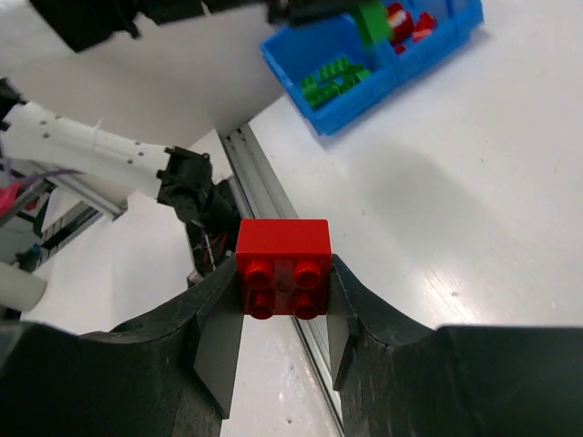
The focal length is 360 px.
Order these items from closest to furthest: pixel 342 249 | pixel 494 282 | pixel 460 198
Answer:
pixel 494 282
pixel 460 198
pixel 342 249

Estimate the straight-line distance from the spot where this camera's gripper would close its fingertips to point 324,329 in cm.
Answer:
30.2

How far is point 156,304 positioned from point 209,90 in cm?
44.8

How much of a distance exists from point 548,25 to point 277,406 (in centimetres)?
62.3

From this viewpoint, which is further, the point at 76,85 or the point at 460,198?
the point at 76,85

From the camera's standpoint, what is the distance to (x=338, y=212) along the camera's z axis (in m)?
0.511

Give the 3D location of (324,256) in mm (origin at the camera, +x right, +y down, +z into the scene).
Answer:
(8, 14, 120)

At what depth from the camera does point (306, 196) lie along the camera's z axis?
0.562 metres

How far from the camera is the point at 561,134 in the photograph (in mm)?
407

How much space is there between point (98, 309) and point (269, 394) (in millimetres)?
438

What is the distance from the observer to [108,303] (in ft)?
2.188

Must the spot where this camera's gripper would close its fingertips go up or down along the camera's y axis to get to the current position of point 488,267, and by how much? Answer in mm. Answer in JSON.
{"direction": "down", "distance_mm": 34}

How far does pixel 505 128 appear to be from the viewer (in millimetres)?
448

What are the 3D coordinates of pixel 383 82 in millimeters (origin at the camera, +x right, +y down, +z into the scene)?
(131, -208, 555)

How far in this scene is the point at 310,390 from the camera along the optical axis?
15.23 inches

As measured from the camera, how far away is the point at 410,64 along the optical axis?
1.801 feet

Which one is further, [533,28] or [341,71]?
[341,71]

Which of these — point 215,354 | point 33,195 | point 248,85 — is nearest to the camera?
point 215,354

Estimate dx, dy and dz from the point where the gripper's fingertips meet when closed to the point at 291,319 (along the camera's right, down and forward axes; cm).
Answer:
(-0.4, 11.0, 29.9)

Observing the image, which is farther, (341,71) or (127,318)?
(341,71)

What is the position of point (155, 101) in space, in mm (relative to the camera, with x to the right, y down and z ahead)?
(-299, -237, 736)

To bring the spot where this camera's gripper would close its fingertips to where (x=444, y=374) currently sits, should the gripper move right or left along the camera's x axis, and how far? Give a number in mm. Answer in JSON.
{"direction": "right", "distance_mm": 20}

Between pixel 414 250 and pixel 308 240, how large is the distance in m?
0.326

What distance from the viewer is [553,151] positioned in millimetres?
401

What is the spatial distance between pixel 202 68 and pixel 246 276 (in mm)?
707

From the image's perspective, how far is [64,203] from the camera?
3.486 feet

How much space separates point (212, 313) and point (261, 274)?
0.033 meters
